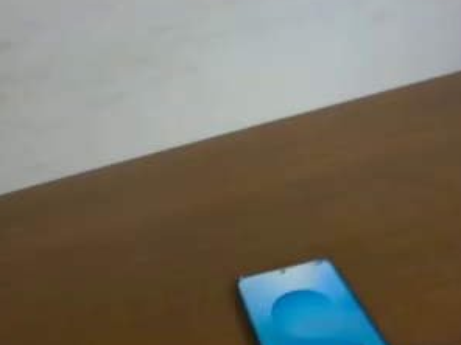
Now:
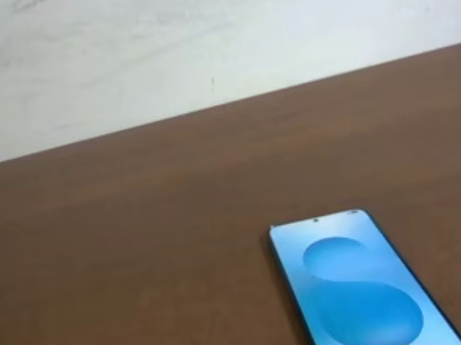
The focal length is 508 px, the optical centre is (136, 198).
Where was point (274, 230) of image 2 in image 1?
[243, 282]
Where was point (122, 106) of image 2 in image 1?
[92, 146]
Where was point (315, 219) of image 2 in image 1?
[282, 270]
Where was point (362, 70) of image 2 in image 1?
[325, 108]
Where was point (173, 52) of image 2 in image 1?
[142, 93]
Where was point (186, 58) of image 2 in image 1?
[154, 98]
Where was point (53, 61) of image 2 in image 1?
[23, 103]
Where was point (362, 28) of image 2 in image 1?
[324, 69]
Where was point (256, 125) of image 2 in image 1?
[224, 165]
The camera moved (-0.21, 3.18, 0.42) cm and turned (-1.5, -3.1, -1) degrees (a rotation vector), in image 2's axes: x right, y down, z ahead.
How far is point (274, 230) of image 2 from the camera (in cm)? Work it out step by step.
In image 1: (243, 282)
Lens distortion: small
Without the rotation = (243, 282) rotated by (1.5, 3.1, 1) degrees = (270, 271)
Disparity in y = 271 - 230 = 41 px
Pixels from centre = 271 - 198 = 73 px
Depth = (focal length * move down - pixels from centre * move ahead) / disparity = (508 * 3.18 - 73 * 0.42) / 41 = (1615.44 - 30.66) / 41 = 1584.78 / 41 = 38.7 cm
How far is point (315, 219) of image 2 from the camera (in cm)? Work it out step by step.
In image 1: (282, 270)
Lens distortion: small
Without the rotation = (282, 270) rotated by (1.5, 3.1, 1) degrees = (310, 260)
Disparity in y = 260 - 219 = 41 px
Pixels from centre = 260 - 198 = 62 px
Depth = (focal length * move down - pixels from centre * move ahead) / disparity = (508 * 3.18 - 62 * 0.42) / 41 = (1615.44 - 26.04) / 41 = 1589.4 / 41 = 38.8 cm
